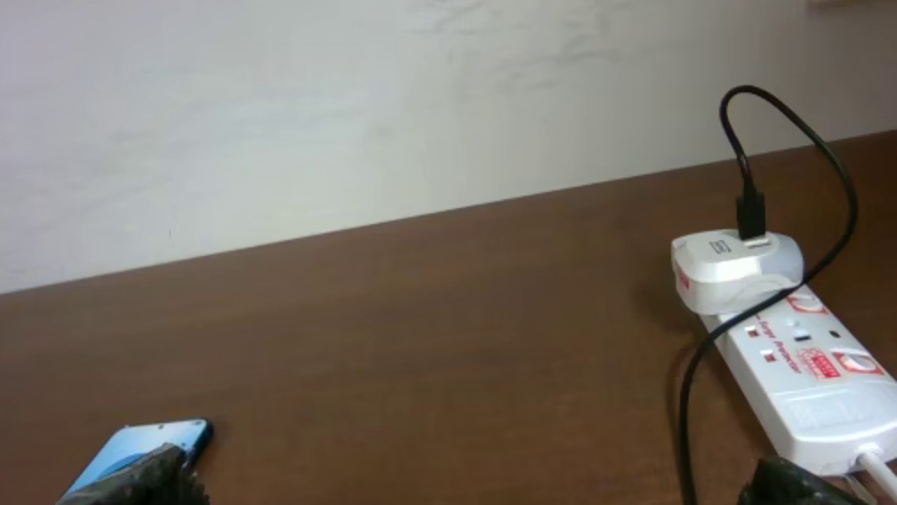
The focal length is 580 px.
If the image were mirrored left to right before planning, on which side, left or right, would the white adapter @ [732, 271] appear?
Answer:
left
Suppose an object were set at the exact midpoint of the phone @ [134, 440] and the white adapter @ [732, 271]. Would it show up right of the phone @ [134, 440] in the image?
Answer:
yes
